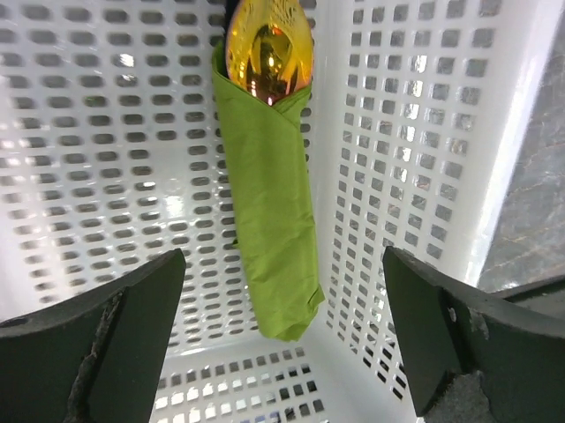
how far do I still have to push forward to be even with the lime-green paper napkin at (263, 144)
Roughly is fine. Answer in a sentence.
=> The forward distance from the fingertips along the gripper's pointing direction to the lime-green paper napkin at (263, 144) is 3 inches.
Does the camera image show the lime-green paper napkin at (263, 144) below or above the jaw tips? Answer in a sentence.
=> The lime-green paper napkin at (263, 144) appears above the jaw tips in the camera image.
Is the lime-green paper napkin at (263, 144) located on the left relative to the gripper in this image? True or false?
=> true
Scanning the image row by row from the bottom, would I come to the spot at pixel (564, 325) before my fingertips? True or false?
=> True.
